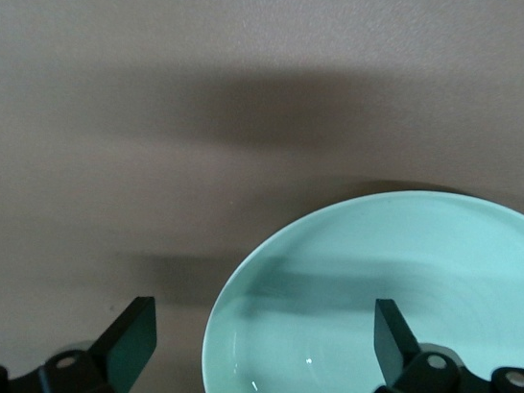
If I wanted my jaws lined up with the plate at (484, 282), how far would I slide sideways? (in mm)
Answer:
From here, 99mm right.
